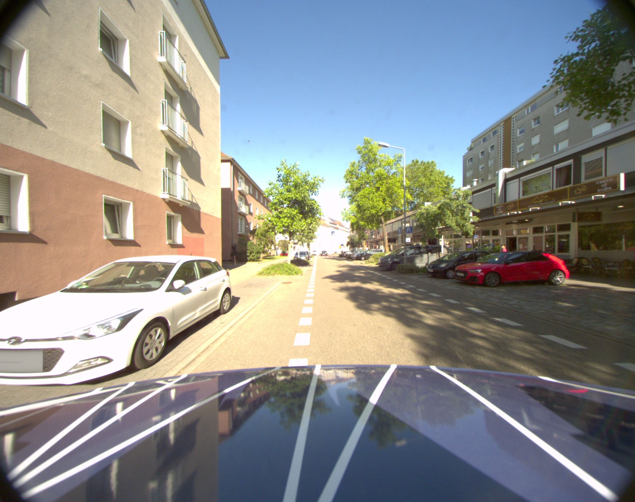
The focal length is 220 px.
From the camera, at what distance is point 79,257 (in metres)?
6.12

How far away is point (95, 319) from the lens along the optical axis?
276 cm

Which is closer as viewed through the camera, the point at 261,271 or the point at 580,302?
the point at 580,302

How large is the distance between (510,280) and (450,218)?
22.7ft

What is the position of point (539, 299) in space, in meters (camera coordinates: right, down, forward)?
(7.30, 1.51, 7.39)

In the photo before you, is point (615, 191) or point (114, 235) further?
point (615, 191)

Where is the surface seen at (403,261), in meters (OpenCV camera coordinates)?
(6.34, 0.62, 16.66)

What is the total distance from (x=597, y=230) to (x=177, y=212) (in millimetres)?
21925

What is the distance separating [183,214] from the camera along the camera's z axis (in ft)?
35.9

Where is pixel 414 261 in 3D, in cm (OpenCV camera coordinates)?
(714, 62, 1665)

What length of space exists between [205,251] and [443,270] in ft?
43.5

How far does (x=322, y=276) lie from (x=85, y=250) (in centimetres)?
1082

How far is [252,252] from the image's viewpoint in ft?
87.1

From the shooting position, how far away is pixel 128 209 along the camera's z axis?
775cm

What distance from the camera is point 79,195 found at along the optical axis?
20.2ft

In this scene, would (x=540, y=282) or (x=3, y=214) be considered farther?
(x=540, y=282)

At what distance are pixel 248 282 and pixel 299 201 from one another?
6551 mm

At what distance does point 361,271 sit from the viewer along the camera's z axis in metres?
17.7

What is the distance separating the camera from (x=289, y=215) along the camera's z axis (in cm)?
1459

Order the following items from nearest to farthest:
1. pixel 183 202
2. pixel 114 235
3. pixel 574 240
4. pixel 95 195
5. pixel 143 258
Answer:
1. pixel 95 195
2. pixel 114 235
3. pixel 143 258
4. pixel 183 202
5. pixel 574 240

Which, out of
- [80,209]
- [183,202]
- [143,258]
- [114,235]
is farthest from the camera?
[183,202]

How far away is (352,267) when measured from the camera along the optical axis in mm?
22161

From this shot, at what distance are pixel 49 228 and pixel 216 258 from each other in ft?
29.5
